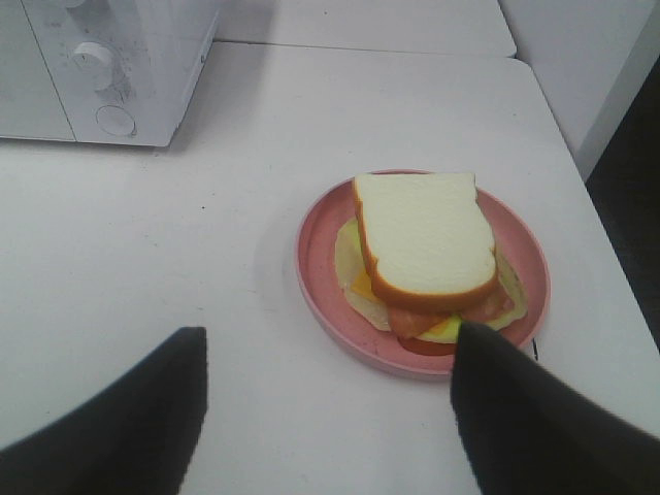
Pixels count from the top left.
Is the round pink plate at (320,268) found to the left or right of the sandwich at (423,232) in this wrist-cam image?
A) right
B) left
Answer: B
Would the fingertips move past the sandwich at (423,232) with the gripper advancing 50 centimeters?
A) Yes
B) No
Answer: A
